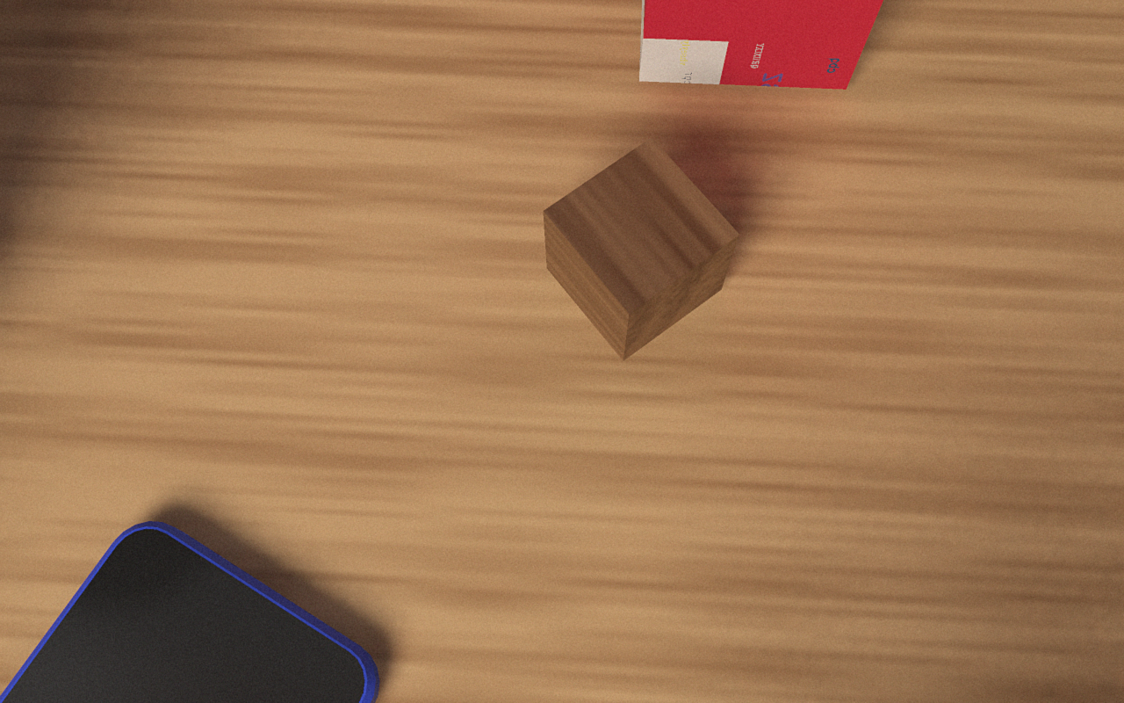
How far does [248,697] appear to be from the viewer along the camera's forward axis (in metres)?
0.23

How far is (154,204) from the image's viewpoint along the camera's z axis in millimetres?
275

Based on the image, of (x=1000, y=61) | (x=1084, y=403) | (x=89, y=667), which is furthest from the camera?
(x=1000, y=61)

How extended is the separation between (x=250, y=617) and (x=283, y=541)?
0.065 ft

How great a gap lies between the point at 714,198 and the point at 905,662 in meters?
0.12

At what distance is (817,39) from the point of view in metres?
0.26

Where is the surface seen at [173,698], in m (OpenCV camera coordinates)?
(-0.083, 0.074, 0.226)

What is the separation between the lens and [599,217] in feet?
0.78

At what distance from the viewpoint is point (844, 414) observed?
9.99 inches

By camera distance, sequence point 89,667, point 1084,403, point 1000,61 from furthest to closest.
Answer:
point 1000,61, point 1084,403, point 89,667

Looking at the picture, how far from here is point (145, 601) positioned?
23.3 cm

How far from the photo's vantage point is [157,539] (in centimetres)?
23.7

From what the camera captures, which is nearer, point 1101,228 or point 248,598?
point 248,598

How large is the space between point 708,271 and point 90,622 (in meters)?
0.16

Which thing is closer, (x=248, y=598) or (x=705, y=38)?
(x=248, y=598)

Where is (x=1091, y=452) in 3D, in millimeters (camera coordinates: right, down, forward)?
(124, 24, 250)

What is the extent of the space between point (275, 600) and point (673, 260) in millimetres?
115

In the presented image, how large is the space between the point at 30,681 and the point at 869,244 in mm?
219

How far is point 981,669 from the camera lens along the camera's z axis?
23.4 cm

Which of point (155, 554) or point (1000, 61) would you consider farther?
point (1000, 61)

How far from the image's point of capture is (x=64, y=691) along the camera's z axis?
0.23m

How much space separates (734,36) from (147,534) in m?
0.18

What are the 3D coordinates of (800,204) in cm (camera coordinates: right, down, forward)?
(6.1, -3.8, 27.3)
